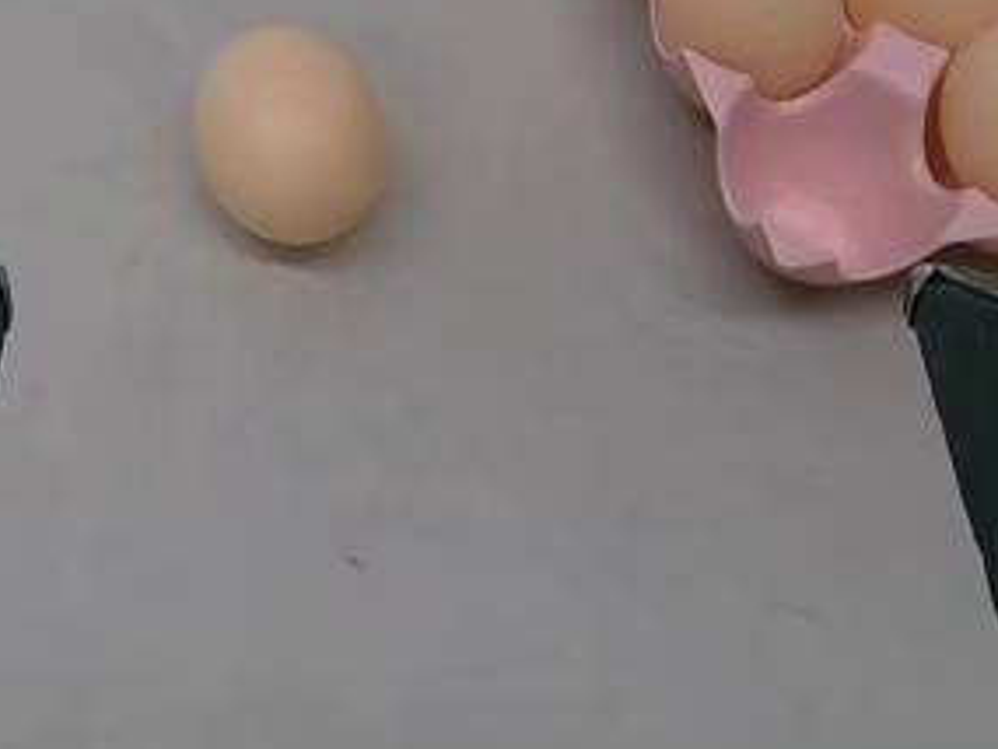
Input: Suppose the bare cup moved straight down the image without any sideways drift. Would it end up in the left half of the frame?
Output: no
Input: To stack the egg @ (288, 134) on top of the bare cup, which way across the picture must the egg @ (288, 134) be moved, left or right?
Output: right
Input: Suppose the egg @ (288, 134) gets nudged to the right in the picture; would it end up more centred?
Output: yes
